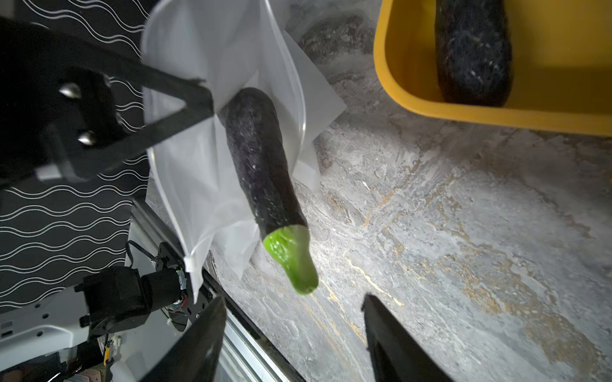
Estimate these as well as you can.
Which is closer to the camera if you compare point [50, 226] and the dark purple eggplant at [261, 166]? the dark purple eggplant at [261, 166]
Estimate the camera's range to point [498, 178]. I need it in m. about 0.169 m
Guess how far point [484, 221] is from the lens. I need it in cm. about 17.3 cm
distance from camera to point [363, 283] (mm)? about 226 mm
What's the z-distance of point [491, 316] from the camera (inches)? about 6.7 in
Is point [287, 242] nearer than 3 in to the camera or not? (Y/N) N
